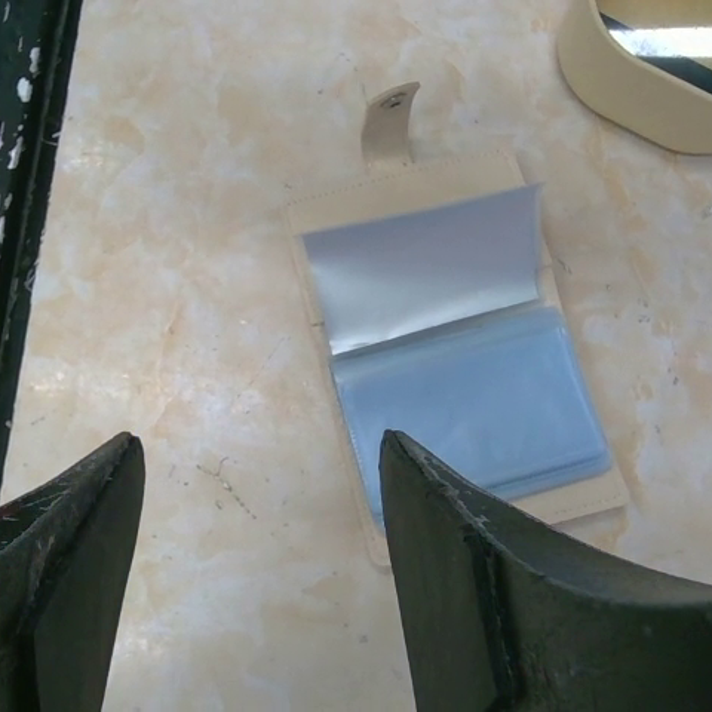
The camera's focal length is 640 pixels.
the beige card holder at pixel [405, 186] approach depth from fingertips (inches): 6.3
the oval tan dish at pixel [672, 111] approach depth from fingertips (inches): 6.6
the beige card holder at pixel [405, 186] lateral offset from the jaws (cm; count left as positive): -6.1
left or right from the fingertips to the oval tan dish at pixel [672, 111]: right
